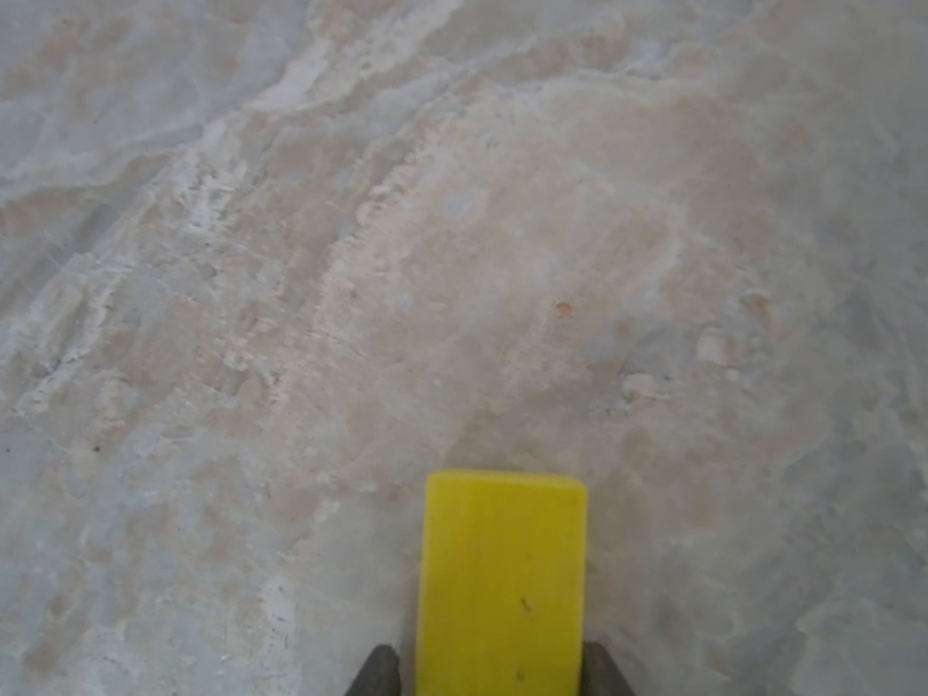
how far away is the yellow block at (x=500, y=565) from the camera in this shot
approximately 8.8 cm
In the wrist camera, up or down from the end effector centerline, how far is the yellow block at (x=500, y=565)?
2.2 cm up
